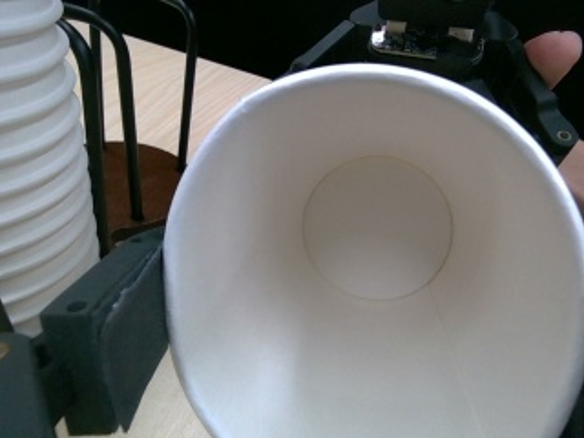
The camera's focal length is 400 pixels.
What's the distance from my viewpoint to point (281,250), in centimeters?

approximately 10.3 centimeters

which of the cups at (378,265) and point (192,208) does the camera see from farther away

the cups at (378,265)

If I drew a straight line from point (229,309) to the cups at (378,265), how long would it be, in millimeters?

approximately 44 millimeters

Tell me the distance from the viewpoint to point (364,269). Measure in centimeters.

approximately 11.1 centimeters

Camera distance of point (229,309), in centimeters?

approximately 8.9 centimeters

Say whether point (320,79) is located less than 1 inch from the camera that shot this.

nope

